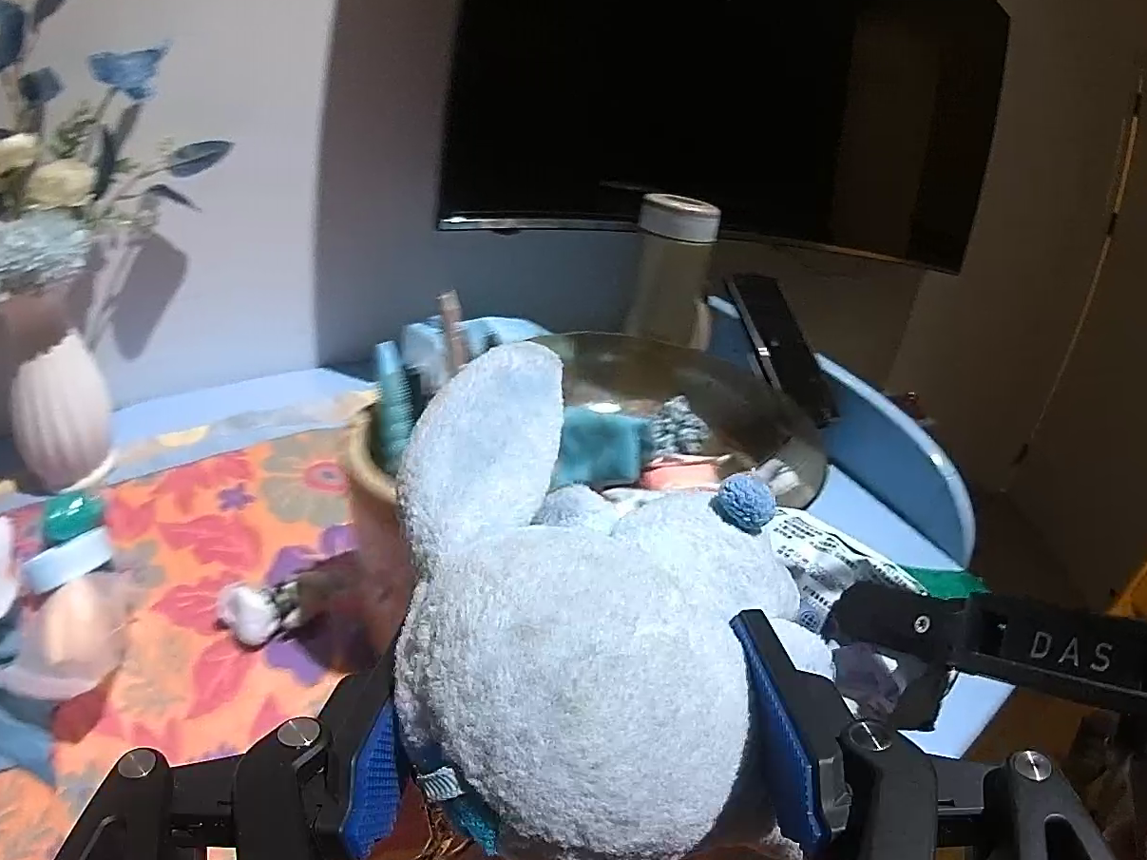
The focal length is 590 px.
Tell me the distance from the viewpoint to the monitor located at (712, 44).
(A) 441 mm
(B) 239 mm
A
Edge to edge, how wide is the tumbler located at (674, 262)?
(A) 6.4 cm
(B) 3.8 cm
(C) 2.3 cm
A
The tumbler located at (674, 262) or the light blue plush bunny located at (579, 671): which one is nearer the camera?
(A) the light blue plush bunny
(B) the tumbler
A
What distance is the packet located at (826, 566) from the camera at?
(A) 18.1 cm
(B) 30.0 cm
A
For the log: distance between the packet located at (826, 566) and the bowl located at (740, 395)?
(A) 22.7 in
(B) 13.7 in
B
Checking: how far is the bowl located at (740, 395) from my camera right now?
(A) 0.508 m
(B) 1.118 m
A
